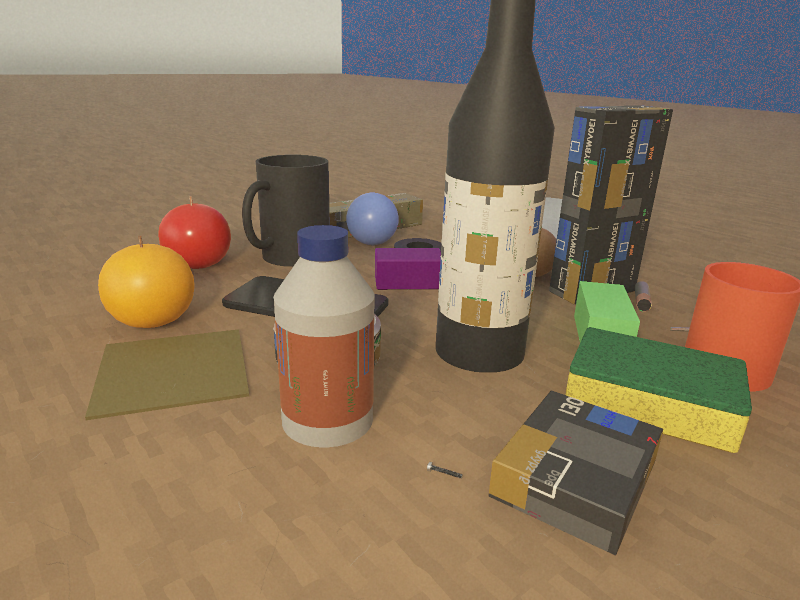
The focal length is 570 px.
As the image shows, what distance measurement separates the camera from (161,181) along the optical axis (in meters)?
1.047

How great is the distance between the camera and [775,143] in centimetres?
176.1

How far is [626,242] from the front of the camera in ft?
1.921

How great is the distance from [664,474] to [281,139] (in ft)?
4.610

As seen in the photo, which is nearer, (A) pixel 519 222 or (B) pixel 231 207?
(A) pixel 519 222

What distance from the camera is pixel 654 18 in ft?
10.460

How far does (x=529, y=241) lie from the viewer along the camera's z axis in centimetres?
42.1

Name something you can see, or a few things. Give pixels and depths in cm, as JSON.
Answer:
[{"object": "block", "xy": [605, 309], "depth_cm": 48.6}, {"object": "sponge", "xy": [664, 386], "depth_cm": 37.8}]

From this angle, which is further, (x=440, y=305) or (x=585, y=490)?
(x=440, y=305)

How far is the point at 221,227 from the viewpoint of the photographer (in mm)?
627

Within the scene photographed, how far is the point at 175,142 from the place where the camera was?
4.780 ft

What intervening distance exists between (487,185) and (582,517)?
0.722ft

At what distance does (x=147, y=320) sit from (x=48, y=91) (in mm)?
2874

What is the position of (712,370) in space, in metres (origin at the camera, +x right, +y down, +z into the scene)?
(0.218, 0.049, 0.400)

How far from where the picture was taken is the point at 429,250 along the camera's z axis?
2.048ft

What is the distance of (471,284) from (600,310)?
0.129 meters

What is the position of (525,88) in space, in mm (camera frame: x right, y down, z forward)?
(84, -142, 383)

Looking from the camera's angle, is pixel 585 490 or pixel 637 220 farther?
pixel 637 220
